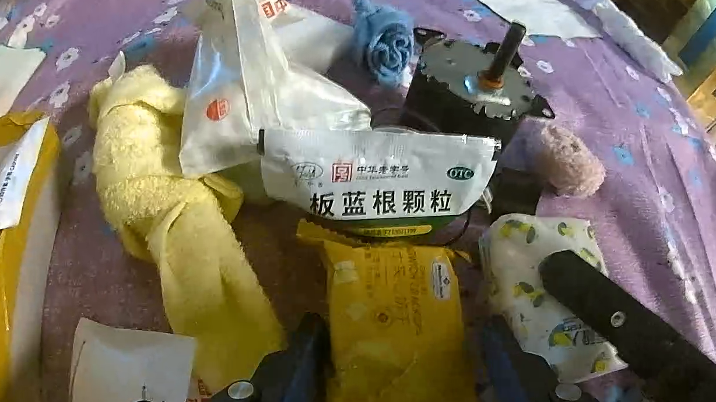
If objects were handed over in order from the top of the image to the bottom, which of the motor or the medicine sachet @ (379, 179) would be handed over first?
the motor
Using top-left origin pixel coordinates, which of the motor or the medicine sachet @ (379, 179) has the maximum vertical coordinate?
the medicine sachet
